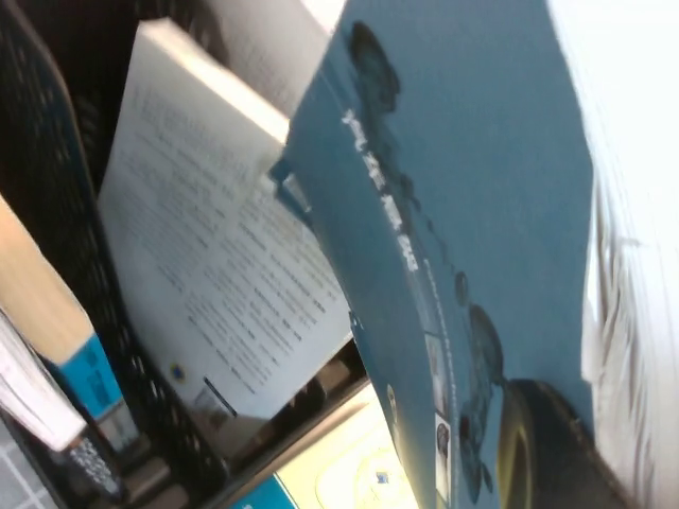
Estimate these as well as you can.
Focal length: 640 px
Find the distance between the spot at column 152, row 386 and the camera. (Unit: centimetres) Tell me briefly. Roughly 47.1 cm from the viewpoint.
Is the spot at column 378, row 456 in front of the spot at column 570, row 449, as seen from the camera? no
Please identify which of the spot at column 62, row 113 and the spot at column 290, row 409 is nearest the camera. Answer in a sentence. The spot at column 62, row 113 is closer.
How far is the spot at column 324, row 25 from where the picture was taken (centimetres)? Tell me briefly. Somewhere near 37.7 cm.
If I'm looking through this camera, how far away is the spot at column 160, row 57 (centimetres)? Tell me briefly. Close to 34.4 cm.
